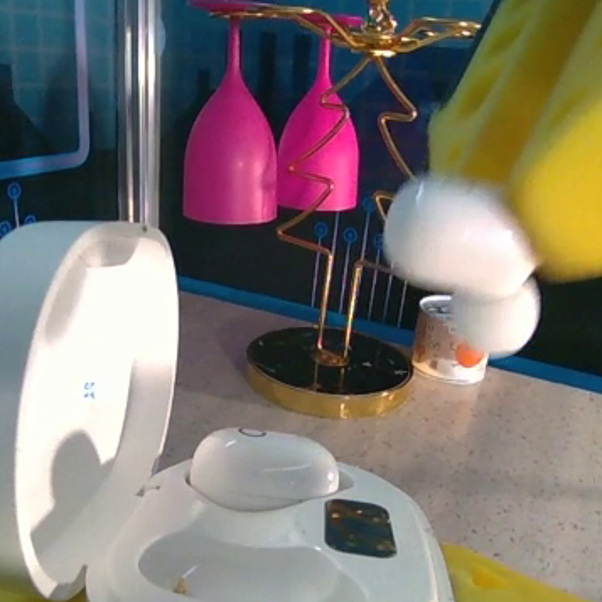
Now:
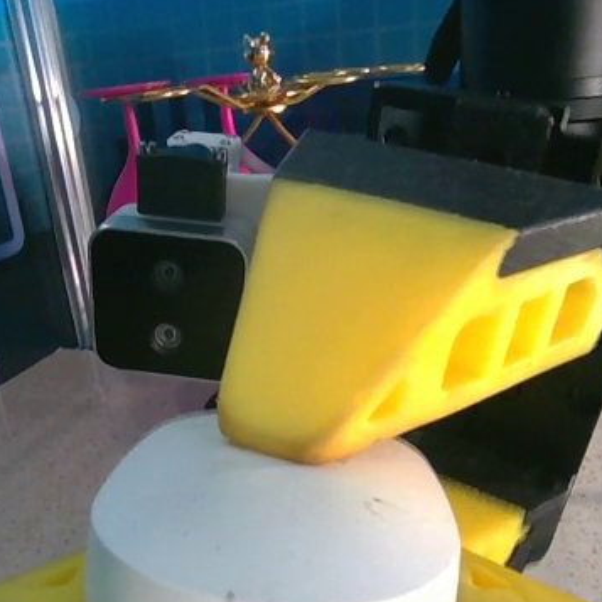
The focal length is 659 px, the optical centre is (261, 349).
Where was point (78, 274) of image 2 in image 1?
[133, 202]
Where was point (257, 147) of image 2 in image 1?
[347, 97]
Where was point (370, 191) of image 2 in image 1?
moved
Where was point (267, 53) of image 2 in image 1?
out of view
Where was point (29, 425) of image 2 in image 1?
hidden
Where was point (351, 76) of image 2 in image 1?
[466, 31]
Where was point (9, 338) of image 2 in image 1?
hidden
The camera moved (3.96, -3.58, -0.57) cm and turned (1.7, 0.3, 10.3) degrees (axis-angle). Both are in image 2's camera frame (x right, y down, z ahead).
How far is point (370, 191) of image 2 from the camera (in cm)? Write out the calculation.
Same point in image 1: it moved, so can't triangulate
Depth ~ 8.5 cm
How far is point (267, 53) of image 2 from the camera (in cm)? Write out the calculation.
Same point in image 1: out of view, so can't triangulate
Depth ~ 49.4 cm
